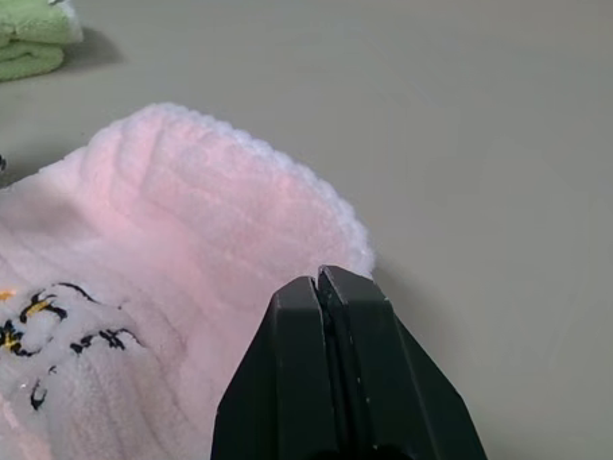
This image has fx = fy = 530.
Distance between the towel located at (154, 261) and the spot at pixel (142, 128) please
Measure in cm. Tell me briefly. 5.5 cm
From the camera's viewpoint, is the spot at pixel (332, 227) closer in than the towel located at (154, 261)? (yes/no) Yes.
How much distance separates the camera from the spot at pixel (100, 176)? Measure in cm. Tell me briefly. About 20.6 cm.
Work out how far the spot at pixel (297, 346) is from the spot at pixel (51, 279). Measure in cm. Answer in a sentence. The distance is about 12.5 cm.
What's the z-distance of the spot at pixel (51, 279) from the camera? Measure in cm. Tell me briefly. Roughly 16.4 cm from the viewpoint.
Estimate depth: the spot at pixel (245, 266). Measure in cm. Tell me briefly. Around 16.7 cm.
